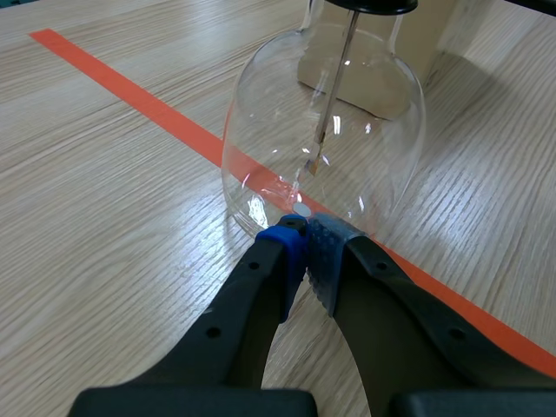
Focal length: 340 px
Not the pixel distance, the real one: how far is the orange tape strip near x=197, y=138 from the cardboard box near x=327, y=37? 5 inches.
